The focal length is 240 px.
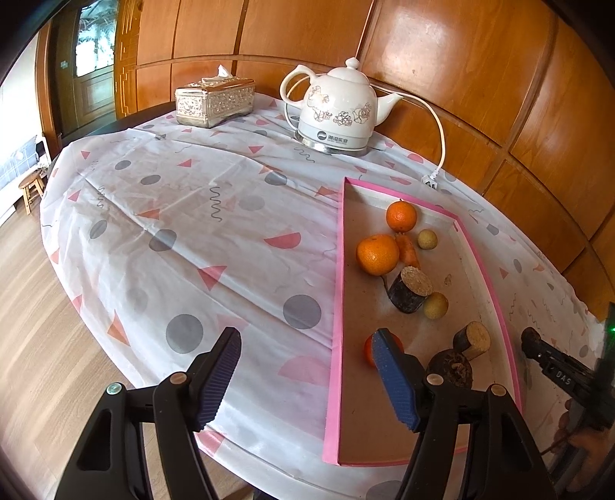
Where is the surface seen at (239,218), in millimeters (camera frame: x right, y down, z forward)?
(-71, -53, 245)

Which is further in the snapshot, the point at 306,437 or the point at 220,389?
the point at 306,437

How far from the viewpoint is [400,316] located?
0.20 meters

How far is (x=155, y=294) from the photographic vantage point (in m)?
0.17

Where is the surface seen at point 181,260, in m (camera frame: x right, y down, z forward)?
(-0.112, -0.006, 0.191)

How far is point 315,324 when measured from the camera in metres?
0.18

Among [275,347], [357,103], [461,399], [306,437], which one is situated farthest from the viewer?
[357,103]

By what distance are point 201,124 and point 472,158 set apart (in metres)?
0.60

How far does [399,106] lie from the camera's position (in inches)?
16.17

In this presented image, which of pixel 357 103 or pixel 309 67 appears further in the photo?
pixel 309 67

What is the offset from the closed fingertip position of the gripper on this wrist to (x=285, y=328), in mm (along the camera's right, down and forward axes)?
(-15, 11, 43)

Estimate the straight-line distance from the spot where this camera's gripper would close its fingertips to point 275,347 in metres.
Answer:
0.04

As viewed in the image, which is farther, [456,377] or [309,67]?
[309,67]

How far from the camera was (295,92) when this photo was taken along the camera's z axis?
1.579ft

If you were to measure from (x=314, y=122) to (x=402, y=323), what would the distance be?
370 millimetres

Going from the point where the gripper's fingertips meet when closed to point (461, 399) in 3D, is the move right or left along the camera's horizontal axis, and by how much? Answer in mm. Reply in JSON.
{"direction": "right", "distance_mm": 57}

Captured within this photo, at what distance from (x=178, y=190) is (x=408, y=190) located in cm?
33.0

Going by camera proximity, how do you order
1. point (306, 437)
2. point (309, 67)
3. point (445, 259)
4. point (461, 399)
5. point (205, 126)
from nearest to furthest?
1. point (461, 399)
2. point (306, 437)
3. point (445, 259)
4. point (205, 126)
5. point (309, 67)

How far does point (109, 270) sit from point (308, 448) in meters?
0.23

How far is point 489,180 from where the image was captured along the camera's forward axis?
0.40 meters

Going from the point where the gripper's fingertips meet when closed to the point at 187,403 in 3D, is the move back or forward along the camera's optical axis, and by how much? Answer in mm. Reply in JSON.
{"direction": "back", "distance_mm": 69}

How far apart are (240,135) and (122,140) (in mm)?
287

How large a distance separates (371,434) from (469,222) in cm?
37.5

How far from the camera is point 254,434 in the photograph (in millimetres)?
127

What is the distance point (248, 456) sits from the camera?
0.402 feet

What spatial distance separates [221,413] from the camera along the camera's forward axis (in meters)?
0.13

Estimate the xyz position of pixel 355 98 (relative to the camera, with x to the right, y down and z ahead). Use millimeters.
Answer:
(87, -295, 329)
